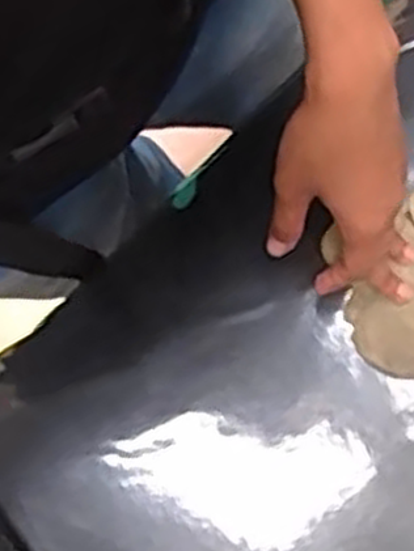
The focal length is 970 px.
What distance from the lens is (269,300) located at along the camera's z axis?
58.8 centimetres

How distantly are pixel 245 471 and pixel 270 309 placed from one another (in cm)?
34.8

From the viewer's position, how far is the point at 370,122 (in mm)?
453

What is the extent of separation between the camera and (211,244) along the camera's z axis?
2.031 feet

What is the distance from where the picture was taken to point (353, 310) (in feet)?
1.89

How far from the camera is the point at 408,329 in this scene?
21.79 inches

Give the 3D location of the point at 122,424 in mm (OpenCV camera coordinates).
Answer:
(-48, 84, 586)

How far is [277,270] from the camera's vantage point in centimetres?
59.4

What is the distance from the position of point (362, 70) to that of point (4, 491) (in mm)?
334

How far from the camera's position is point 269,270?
0.59 m

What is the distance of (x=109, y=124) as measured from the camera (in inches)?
18.23

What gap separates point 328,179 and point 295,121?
3.3cm

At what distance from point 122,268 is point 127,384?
0.279 ft

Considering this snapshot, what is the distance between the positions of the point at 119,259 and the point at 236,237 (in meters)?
0.09

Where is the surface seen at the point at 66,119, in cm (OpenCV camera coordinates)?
(-6.1, -6.8, 42.2)

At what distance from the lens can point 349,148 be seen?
1.489 feet

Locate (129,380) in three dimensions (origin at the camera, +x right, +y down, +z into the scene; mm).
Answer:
(-45, 60, 599)
